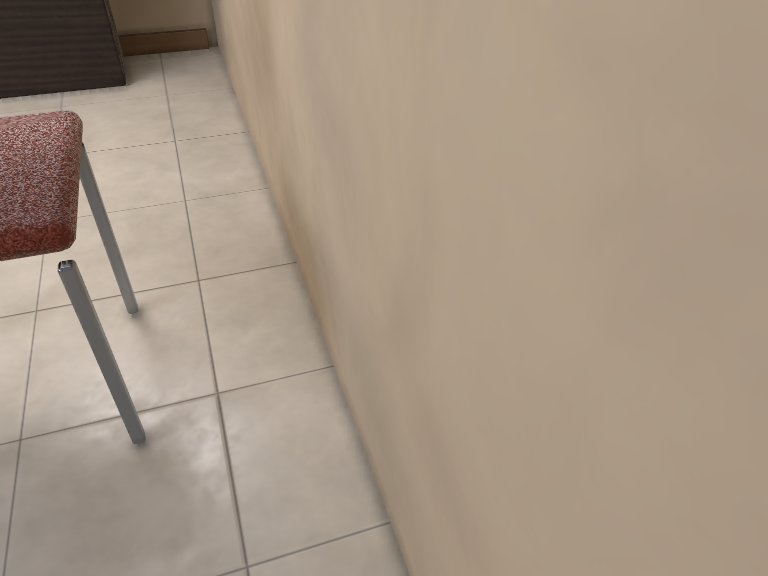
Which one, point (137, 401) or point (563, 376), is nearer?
point (563, 376)

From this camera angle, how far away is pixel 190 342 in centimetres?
163.4

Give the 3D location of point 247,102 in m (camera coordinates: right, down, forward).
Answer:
(-0.537, -0.730, 2.370)

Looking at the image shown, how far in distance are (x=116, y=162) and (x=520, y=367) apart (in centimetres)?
218.5

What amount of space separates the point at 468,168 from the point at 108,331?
1.392m

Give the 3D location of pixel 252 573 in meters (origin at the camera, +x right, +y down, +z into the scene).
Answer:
(-0.258, 0.561, 1.183)

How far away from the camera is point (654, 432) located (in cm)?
38.3

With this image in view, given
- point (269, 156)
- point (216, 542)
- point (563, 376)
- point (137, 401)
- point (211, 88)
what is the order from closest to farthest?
point (563, 376)
point (216, 542)
point (137, 401)
point (269, 156)
point (211, 88)

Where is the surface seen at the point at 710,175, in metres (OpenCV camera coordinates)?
(0.163, -0.056, 0.301)

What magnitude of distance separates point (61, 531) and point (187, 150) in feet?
5.151

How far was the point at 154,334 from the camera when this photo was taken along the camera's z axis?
165.2 centimetres

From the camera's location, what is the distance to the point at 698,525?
14.19 inches

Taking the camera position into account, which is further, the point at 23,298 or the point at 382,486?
the point at 23,298

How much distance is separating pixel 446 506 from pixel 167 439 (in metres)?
0.810

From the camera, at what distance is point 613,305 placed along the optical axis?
39.7 centimetres

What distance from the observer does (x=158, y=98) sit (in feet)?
8.991

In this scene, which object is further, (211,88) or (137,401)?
(211,88)

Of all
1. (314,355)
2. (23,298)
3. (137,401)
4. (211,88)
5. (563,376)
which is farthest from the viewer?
(211,88)

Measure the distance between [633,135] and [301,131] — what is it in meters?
1.102

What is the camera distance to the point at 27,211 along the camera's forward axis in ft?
3.365

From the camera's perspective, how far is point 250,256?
1.914 meters

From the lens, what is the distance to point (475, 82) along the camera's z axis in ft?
1.706

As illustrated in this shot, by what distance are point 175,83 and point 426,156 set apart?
2571mm
